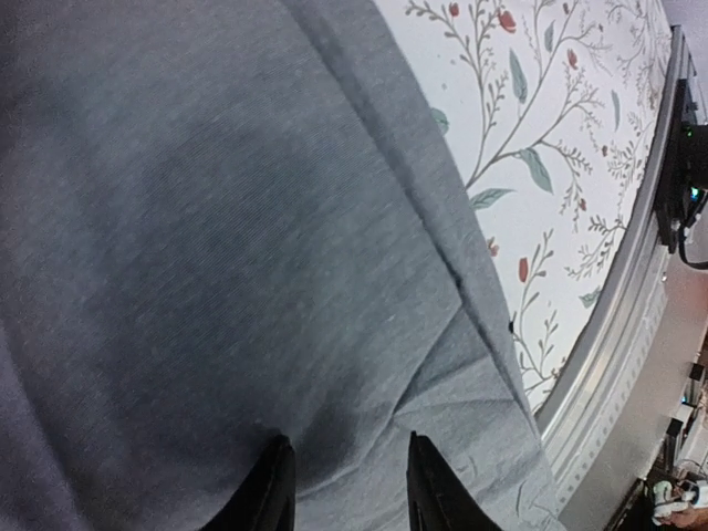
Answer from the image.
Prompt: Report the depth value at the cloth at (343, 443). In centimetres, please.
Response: The z-distance from the camera to the cloth at (343, 443) is 10.4 centimetres.

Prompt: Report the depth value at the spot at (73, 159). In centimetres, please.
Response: The z-distance from the camera to the spot at (73, 159) is 6.5 centimetres.

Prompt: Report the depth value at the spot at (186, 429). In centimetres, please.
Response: The z-distance from the camera to the spot at (186, 429) is 8.0 centimetres.

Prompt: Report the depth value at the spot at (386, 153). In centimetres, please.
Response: The z-distance from the camera to the spot at (386, 153) is 10.4 centimetres.

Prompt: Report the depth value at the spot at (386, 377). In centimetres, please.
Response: The z-distance from the camera to the spot at (386, 377) is 10.8 centimetres.

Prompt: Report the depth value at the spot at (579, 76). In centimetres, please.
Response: The z-distance from the camera to the spot at (579, 76) is 15.9 centimetres.

